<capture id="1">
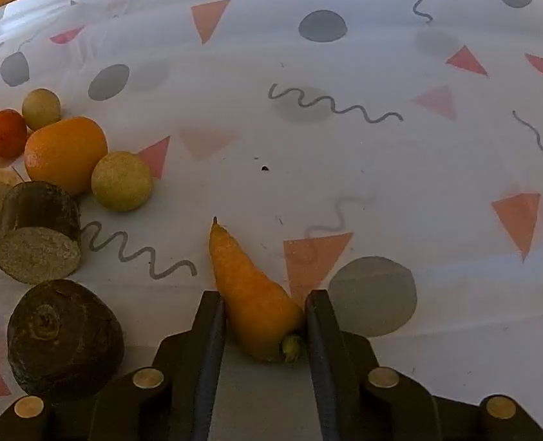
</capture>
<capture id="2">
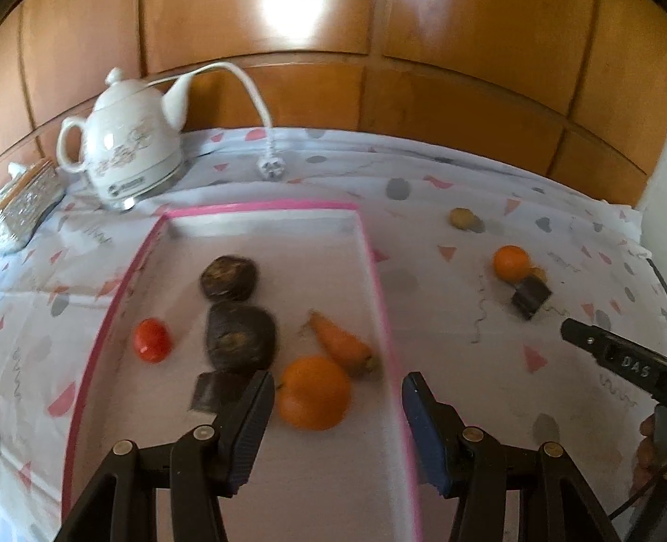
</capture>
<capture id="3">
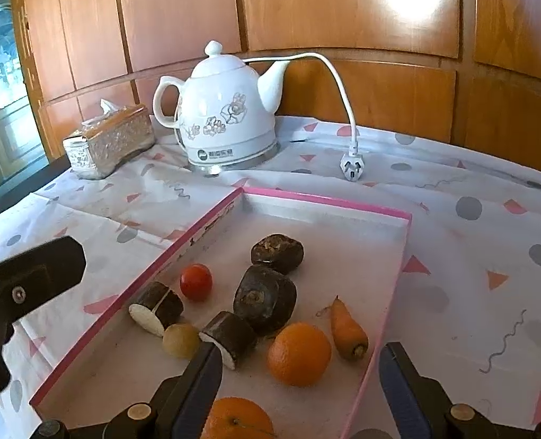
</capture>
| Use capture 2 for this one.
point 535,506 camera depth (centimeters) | 4 |
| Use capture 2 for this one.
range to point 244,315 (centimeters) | 16 |
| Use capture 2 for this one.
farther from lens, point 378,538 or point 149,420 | point 149,420 |
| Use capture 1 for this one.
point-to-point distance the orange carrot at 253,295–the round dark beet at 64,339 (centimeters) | 6 |
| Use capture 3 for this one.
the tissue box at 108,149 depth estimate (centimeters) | 57 |
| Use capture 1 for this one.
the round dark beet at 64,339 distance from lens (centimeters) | 10 |
